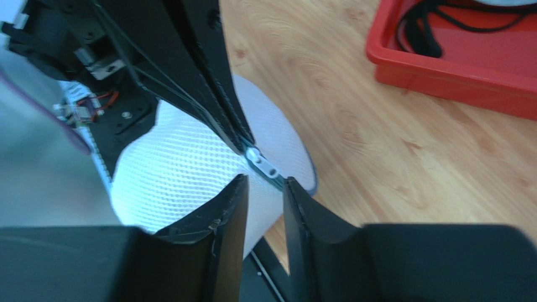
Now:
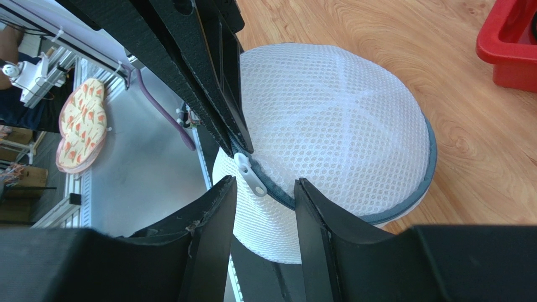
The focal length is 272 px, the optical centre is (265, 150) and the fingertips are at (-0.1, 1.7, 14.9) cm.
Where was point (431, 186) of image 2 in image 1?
[335, 168]
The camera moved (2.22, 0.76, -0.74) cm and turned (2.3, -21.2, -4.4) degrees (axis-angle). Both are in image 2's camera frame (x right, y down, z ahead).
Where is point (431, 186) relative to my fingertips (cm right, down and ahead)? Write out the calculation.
In image 1: (335, 168)
Lens distortion: small
Without the rotation = (335, 168) rotated by (-2.3, 21.2, 4.4) degrees = (458, 194)
Parallax in x = 458 − 431 = 27 px
Pixels from centre = 458 − 265 = 193 px
Depth = (focal length × move right − pixels from centre × move ahead) / parallax = (272 × 2.22 − 193 × (-0.74)) / 27 = (603.84 − (-142.82)) / 27 = 746.66 / 27 = 27.7 cm
Right of the camera ≈ 17.2 cm
Down from the camera ≈ 3.8 cm
From the fingertips = (right, down, depth) − fingertips = (17.2, 3.8, 27.7) − (-0.1, 1.7, 14.9) = (17.3, 2.1, 12.8) cm
Would closing now pinch that exact spot? no
